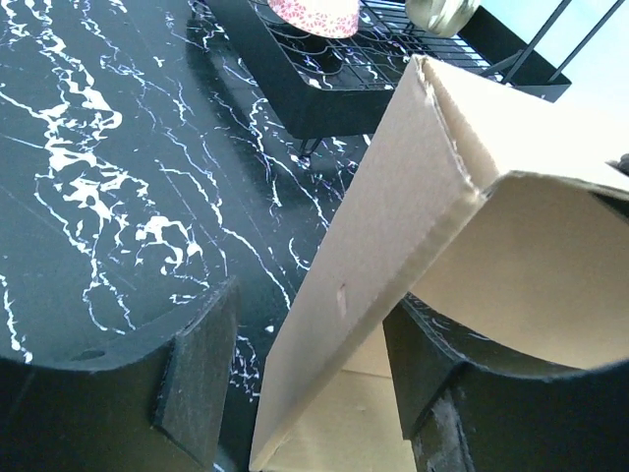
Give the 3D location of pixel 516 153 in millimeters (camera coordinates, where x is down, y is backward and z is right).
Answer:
(-16, -71, 38)

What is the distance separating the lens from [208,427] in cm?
10.3

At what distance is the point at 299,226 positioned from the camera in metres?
0.294

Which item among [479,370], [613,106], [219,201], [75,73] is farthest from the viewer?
[613,106]

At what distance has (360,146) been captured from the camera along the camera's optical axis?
0.379 meters

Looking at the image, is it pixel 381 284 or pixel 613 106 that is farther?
pixel 613 106

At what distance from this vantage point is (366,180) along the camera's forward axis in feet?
0.394

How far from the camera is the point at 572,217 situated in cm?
15.0

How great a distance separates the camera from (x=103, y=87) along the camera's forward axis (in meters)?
0.317

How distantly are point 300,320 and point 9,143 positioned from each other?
0.245m

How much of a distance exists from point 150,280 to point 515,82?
55.4 centimetres

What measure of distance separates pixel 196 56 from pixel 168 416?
0.389 metres

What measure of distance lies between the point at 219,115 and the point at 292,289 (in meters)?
0.181

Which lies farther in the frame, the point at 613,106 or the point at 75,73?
the point at 613,106

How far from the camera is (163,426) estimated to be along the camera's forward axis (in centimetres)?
7.3

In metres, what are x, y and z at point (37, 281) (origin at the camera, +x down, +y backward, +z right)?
(0.023, -0.211, -0.155)

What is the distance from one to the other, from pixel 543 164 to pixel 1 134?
324 mm

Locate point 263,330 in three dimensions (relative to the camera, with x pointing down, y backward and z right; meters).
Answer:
(0.056, -0.235, -0.032)

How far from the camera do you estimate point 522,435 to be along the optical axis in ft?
0.169

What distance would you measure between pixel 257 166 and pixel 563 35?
20.87 inches

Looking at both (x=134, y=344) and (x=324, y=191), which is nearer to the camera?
(x=134, y=344)

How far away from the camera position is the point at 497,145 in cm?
7.2

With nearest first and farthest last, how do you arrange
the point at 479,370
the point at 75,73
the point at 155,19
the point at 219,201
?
the point at 479,370
the point at 219,201
the point at 75,73
the point at 155,19
